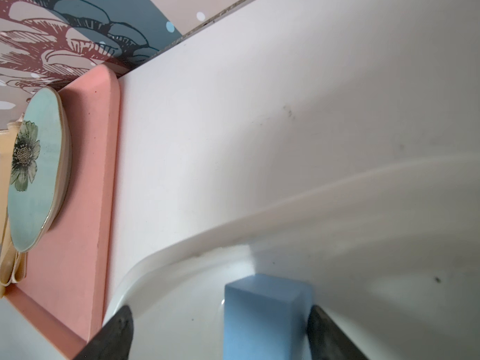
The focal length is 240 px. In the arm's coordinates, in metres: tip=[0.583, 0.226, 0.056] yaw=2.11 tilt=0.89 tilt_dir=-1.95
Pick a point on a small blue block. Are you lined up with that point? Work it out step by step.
Small blue block: pixel (266, 303)
Where the gripper would land, going straight down: (226, 315)
Error right in the image ≈ 0.019 m
Error up in the image ≈ 0.008 m
Image right, in the arm's axes = (cos(yaw), sin(yaw)) = (cos(2.11), sin(2.11)) = (-0.513, 0.858)
Image up, in the arm's axes = (-sin(yaw), cos(yaw)) = (-0.858, -0.513)
Move = error right × image right + error up × image up = 0.019 × (-0.513, 0.858) + 0.008 × (-0.858, -0.513) = (-0.017, 0.012) m
New position = tip + move = (0.583, 0.226) + (-0.017, 0.012) = (0.566, 0.238) m
Length of the move = √((-0.017)² + 0.012²) = 0.021 m
Lined up (within 0.02 m)? 0.021 ≥ 0.02, so no
